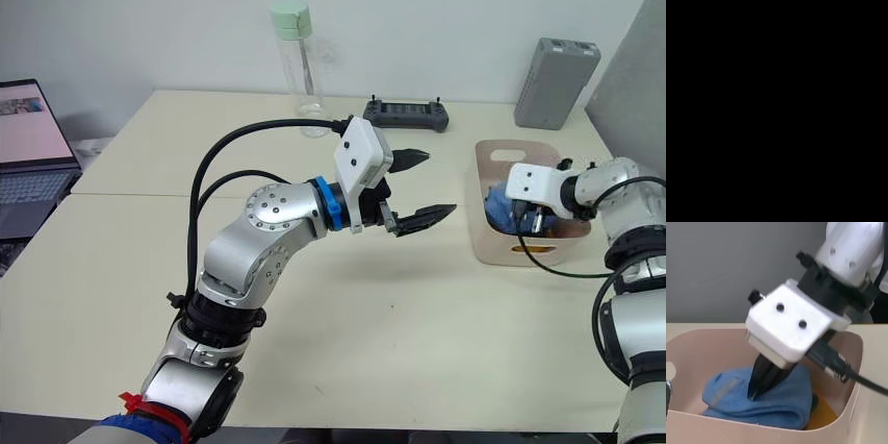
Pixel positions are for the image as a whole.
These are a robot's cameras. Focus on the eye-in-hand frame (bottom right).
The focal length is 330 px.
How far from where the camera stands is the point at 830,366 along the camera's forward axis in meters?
0.227

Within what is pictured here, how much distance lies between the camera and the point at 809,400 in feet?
1.094

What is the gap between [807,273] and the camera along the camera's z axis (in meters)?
0.271

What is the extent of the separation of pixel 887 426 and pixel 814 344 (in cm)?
18.4

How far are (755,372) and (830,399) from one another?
113 millimetres

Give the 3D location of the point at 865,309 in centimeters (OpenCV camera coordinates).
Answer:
(7.1, -1.9, 27.6)

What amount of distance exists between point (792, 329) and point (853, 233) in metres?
0.088

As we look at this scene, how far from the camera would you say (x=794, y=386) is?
347mm

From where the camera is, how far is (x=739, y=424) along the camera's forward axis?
0.838 ft

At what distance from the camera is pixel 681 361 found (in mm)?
425

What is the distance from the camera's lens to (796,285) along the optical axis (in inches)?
10.76

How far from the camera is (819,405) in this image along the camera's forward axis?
0.387 meters

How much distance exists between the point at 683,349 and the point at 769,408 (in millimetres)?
166

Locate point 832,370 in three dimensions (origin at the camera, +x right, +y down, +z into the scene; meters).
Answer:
(0.037, 0.025, 0.228)

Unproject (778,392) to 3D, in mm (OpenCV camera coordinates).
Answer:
(2, 61, 336)

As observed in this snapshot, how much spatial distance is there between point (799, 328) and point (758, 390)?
0.120 meters

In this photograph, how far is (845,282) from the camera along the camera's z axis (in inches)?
10.19
